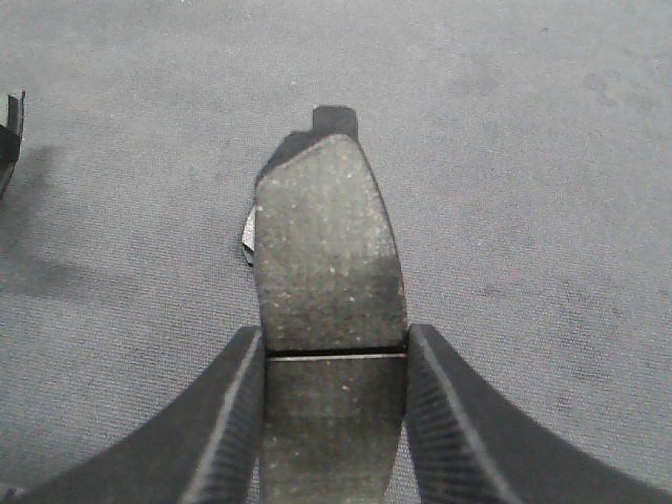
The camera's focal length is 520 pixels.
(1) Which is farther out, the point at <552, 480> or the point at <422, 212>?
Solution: the point at <422, 212>
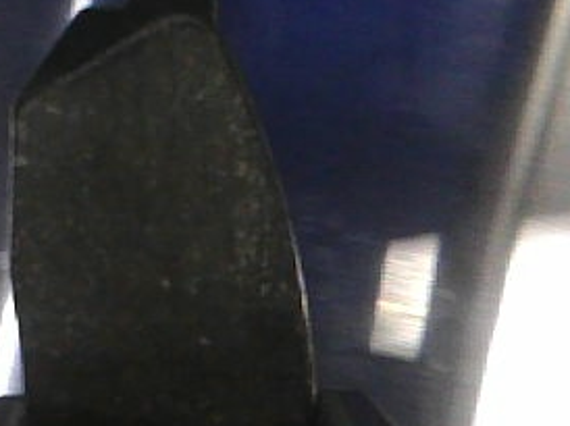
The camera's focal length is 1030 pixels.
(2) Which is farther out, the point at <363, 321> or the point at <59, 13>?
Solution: the point at <59, 13>
